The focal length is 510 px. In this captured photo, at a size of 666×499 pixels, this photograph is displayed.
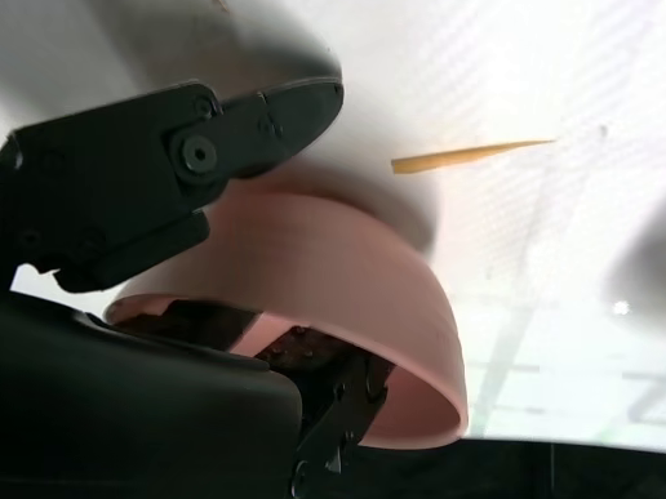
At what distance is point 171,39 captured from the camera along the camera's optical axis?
5.17 inches

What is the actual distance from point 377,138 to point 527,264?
0.088 metres

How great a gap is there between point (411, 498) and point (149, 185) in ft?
2.736

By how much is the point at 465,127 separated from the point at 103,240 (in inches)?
4.16

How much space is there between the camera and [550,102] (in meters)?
0.135

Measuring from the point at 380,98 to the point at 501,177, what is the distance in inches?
1.92

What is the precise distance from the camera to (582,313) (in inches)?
9.04

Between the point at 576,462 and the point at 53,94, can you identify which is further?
the point at 576,462

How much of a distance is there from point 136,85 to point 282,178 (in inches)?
2.07

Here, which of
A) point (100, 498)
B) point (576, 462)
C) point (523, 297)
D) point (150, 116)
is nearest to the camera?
point (100, 498)

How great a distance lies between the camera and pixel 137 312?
118mm

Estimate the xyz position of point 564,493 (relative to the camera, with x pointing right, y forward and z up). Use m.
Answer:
(0.334, 0.730, -0.352)

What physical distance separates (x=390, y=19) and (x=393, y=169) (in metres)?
0.053

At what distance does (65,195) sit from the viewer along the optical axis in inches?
2.86

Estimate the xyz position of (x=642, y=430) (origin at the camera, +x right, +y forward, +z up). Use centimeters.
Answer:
(21.9, 36.2, -12.8)

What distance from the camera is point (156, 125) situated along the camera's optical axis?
0.082 m

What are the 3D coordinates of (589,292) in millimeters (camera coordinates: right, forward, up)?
(106, 213, -18)

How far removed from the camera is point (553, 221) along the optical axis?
0.177m

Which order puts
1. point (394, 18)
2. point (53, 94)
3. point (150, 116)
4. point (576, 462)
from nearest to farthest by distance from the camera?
1. point (150, 116)
2. point (394, 18)
3. point (53, 94)
4. point (576, 462)

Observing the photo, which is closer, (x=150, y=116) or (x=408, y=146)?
(x=150, y=116)

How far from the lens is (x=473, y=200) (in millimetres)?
173

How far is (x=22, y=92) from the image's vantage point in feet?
0.503

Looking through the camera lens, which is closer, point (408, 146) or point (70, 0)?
point (70, 0)
